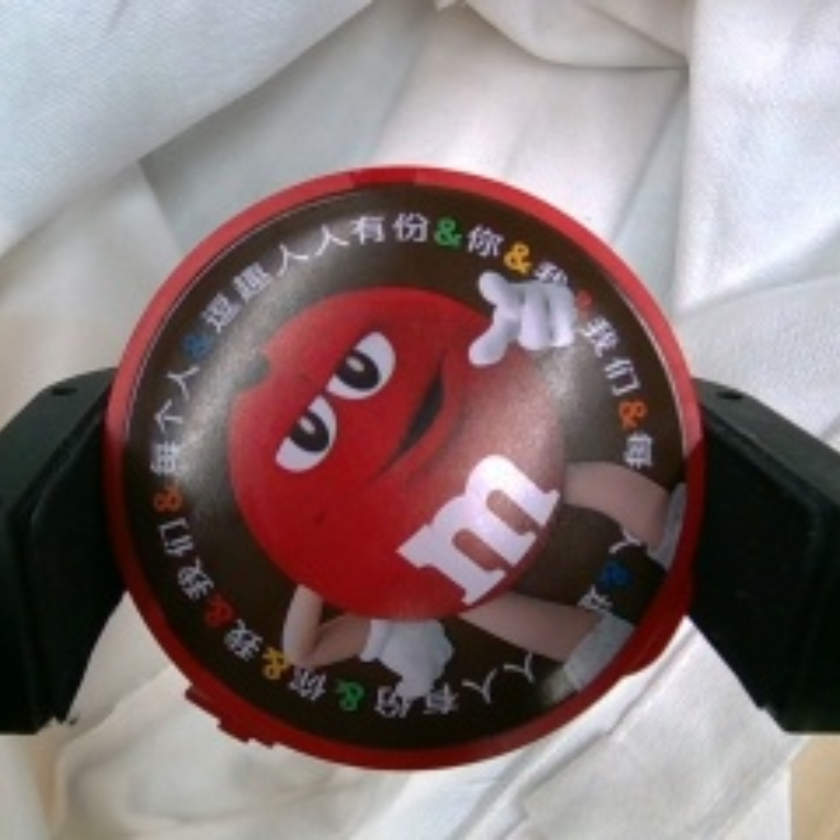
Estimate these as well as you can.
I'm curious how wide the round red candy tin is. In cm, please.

5.7 cm

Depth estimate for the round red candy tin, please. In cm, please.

7.1 cm

